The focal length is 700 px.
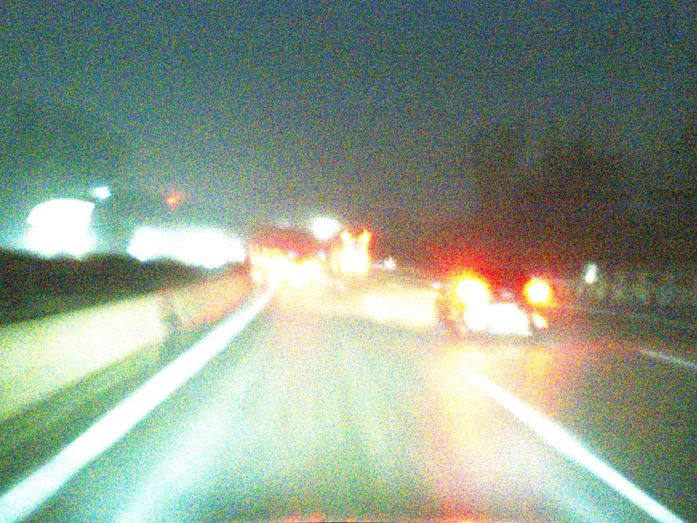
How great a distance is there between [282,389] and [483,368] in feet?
9.69

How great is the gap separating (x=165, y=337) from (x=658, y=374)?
8695 mm

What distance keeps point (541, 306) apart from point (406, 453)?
23.9ft

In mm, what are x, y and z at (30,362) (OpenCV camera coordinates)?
(-3400, 1026, 7477)

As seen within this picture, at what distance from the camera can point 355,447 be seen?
5.80m

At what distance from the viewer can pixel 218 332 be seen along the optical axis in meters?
14.2

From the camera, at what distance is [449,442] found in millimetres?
5951

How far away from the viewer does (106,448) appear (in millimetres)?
5699

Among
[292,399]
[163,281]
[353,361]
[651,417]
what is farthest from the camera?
[163,281]

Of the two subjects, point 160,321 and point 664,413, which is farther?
point 160,321

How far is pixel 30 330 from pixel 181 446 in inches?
117

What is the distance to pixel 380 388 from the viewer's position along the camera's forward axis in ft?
27.2

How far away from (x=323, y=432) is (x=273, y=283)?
29.4 metres

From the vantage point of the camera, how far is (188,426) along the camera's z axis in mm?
6303

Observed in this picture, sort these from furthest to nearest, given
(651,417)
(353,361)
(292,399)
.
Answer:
(353,361), (292,399), (651,417)

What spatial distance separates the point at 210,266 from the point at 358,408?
24012 millimetres

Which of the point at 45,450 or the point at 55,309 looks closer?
the point at 45,450

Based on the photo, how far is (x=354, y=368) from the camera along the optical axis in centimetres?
998

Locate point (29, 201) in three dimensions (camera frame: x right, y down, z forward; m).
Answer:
(-32.96, -5.88, 72.23)

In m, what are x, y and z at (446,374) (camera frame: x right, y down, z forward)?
(1.32, 1.46, 9.53)

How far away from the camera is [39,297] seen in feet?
29.6

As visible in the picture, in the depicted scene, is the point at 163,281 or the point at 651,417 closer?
the point at 651,417

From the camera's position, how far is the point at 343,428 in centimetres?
636
